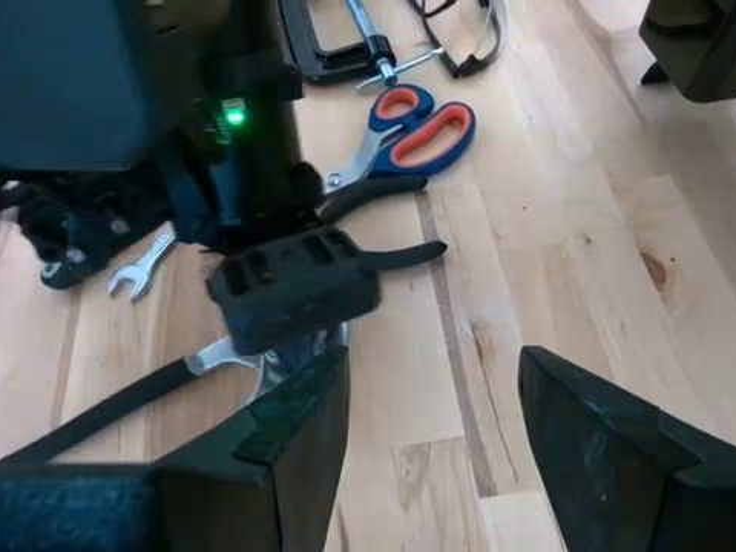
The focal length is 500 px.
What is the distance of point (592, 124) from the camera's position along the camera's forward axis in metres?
0.354

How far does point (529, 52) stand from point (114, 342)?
0.372m

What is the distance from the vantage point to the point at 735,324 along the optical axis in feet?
0.896

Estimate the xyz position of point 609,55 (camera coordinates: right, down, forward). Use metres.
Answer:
(0.194, -0.177, 0.388)

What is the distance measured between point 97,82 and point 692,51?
0.322 meters

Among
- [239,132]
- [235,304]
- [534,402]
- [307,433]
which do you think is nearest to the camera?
[307,433]

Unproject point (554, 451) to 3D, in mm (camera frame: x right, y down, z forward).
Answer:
(33, 31, 86)

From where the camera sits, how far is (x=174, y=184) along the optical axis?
199 millimetres

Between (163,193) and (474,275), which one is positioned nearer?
(163,193)

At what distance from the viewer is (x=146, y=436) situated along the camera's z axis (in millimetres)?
274

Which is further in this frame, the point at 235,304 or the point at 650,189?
the point at 650,189

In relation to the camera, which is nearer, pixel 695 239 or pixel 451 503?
pixel 451 503

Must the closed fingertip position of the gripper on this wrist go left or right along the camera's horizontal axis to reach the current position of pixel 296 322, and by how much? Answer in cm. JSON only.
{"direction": "left", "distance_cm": 3.9}

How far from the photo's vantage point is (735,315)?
0.276 metres

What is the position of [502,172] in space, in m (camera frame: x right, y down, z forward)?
(0.093, -0.072, 0.340)

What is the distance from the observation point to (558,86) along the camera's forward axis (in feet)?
1.232

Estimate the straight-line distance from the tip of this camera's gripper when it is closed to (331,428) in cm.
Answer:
3.3

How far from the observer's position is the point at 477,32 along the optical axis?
0.412 meters

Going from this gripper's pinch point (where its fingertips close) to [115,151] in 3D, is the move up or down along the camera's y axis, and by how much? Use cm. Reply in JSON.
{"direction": "up", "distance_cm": 4.9}

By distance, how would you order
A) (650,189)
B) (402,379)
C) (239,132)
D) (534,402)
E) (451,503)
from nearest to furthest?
(534,402)
(239,132)
(451,503)
(402,379)
(650,189)

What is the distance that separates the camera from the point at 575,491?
0.079 m

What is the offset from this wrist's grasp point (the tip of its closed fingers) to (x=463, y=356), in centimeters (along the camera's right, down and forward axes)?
(3.9, 2.7, 17.1)

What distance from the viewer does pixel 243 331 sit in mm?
161

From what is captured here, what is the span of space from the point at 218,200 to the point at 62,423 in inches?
6.87

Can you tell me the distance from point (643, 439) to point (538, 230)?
0.876ft

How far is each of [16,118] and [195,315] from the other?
20.1 cm

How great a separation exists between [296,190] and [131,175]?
0.065 m
